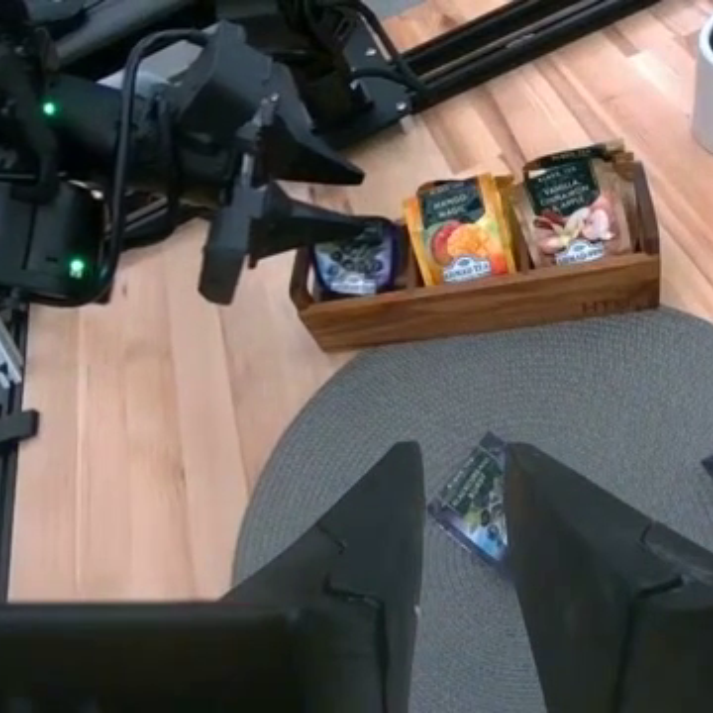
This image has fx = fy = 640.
Query: How far forward until the jaws are level with the tan sachet at 573,199? Roughly is fine. Don't use digits.
Result: Thirty-two centimetres.
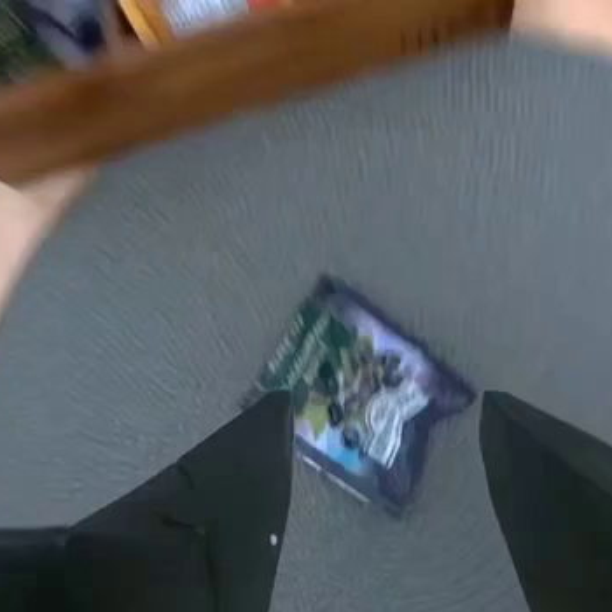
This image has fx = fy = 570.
Query: How far forward until the jaws are level with the sachet at 355,392? Roughly is fine. Don't use digits.
Result: Nine centimetres.
